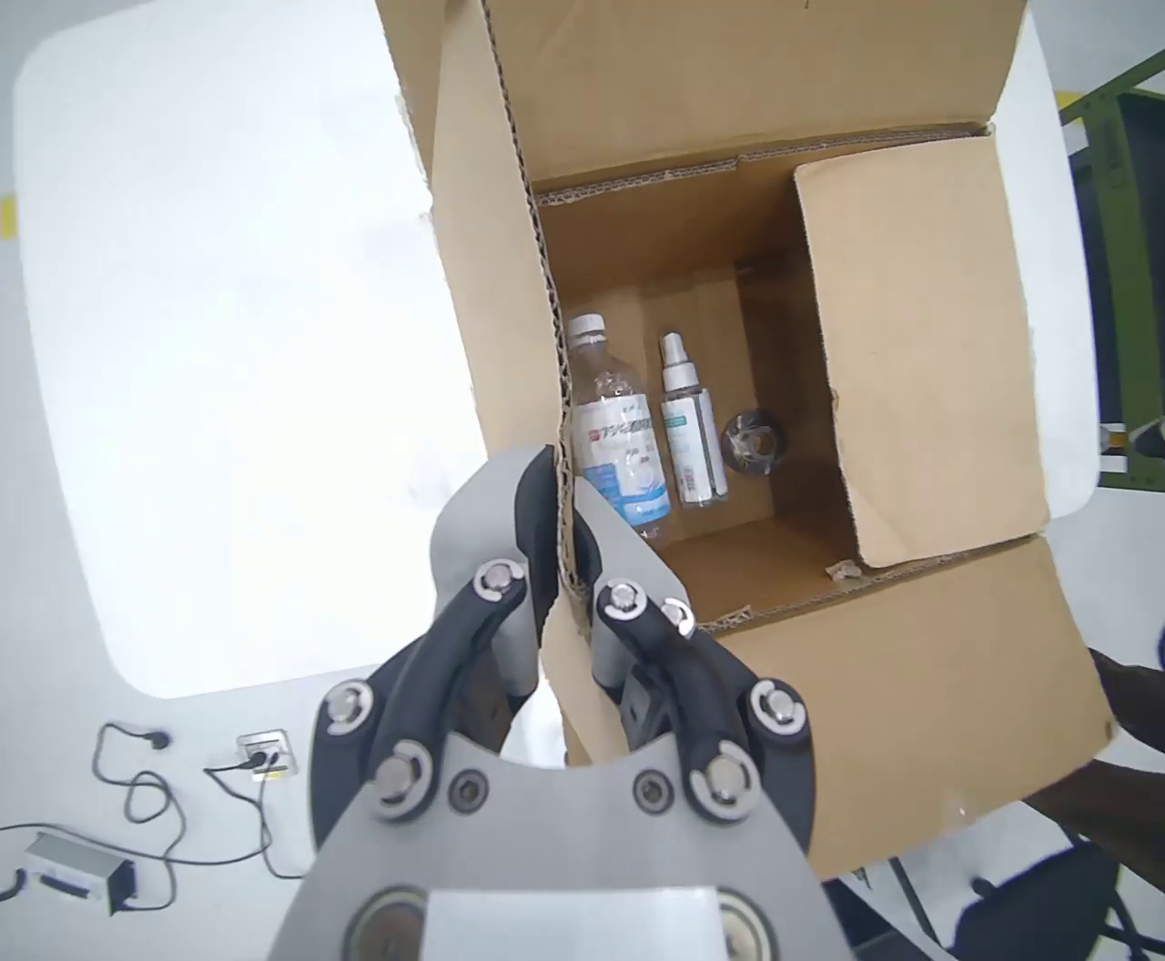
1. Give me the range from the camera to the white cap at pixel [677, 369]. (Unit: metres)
0.346
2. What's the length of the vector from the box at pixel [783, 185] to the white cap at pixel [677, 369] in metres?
0.138
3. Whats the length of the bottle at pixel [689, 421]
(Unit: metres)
0.141
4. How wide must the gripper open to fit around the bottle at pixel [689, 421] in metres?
0.038
